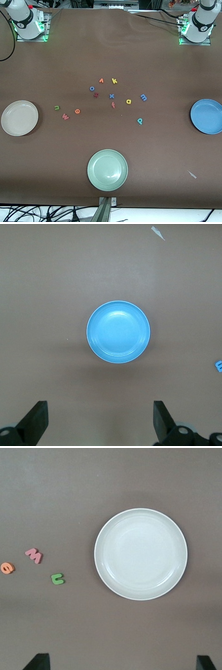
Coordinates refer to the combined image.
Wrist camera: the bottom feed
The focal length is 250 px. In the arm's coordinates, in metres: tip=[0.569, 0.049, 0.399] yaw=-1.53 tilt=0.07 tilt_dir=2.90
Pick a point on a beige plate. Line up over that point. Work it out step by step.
Beige plate: at (140, 553)
Going straight down, the gripper lands at: (138, 564)
Offset right in the image ~ 0.005 m
Offset up in the image ~ 0.024 m
Image right, in the arm's axes = (cos(yaw), sin(yaw)) = (cos(-1.53), sin(-1.53)) = (0.041, -0.999)
Image up, in the arm's axes = (-sin(yaw), cos(yaw)) = (0.999, 0.041)
Move = offset right * image right + offset up * image up = 0.005 * (0.041, -0.999) + 0.024 * (0.999, 0.041) = (0.024, -0.004) m
Goal = tip + move = (0.569, 0.049) + (0.024, -0.004) = (0.593, 0.045) m
Length of the move = sqrt(0.024**2 + (-0.004)**2) = 0.024 m
Lined up already (within 0.02 m)? 0.024 >= 0.02, so no
